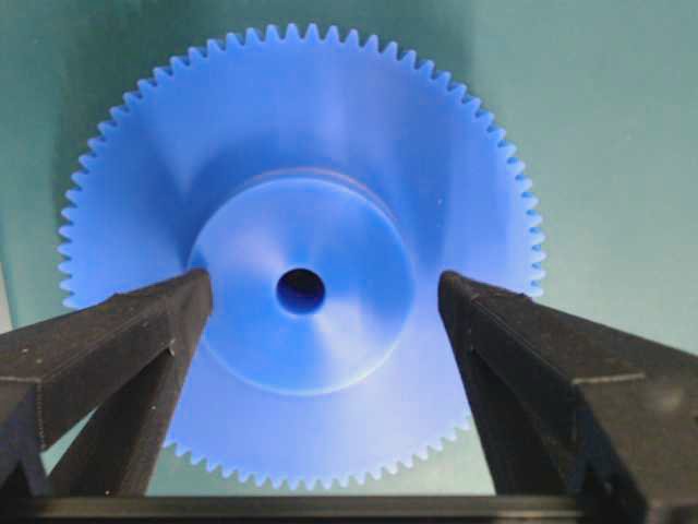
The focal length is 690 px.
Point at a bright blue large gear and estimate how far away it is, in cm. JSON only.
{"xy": [300, 262], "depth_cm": 15.9}
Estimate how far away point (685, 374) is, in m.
0.096
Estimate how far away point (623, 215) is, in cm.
18.2
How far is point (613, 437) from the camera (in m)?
0.088
